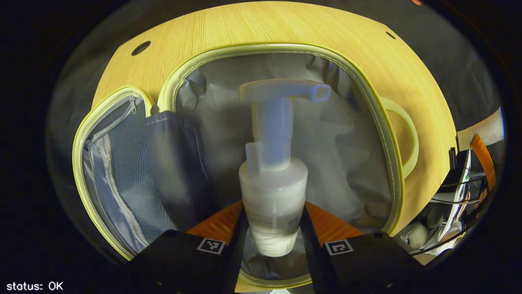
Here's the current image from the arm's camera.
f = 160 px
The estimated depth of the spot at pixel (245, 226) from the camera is 10.6 cm.
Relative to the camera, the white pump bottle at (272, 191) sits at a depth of 7.8 cm.
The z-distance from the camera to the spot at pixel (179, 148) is 13.5 cm.
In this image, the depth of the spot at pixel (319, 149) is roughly 19.2 cm.
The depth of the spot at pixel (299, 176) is 8.4 cm.
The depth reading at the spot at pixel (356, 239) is 5.9 cm.
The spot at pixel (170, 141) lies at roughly 12.6 cm from the camera.
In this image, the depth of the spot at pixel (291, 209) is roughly 8.7 cm.
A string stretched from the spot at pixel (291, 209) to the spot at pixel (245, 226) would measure 4.6 cm.
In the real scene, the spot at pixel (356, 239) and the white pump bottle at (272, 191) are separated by 6.1 cm, point to point.
